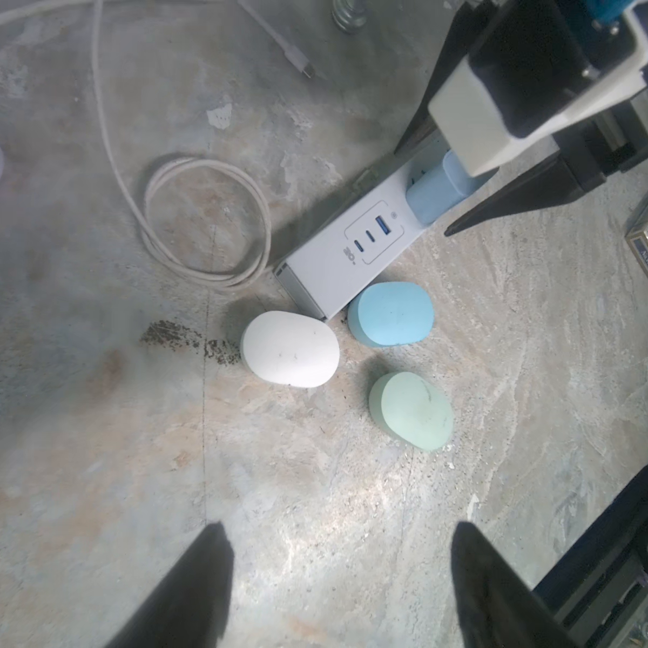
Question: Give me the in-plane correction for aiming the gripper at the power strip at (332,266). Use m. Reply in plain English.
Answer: The offset is 0.004 m to the left and 0.020 m up.

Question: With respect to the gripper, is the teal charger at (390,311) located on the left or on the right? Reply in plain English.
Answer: Right.

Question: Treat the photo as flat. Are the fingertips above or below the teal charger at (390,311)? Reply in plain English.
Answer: The fingertips appear below the teal charger at (390,311) in the photo.

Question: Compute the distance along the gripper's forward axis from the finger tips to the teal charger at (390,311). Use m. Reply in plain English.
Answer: 0.157 m ahead.

